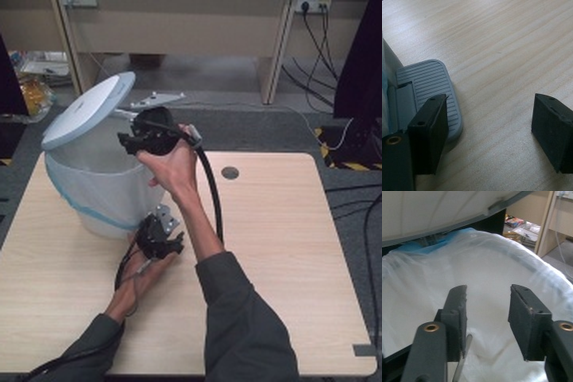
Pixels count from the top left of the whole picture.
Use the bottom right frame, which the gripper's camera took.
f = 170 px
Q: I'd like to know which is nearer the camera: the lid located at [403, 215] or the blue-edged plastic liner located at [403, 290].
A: The lid
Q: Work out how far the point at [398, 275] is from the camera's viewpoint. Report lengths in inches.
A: ~8in
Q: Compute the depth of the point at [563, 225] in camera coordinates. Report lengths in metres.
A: ~1.38m
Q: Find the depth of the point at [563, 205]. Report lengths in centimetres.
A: ~129cm
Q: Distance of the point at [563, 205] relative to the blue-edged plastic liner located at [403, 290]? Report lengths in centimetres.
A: ~143cm
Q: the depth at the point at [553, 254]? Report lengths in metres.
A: ~1.74m
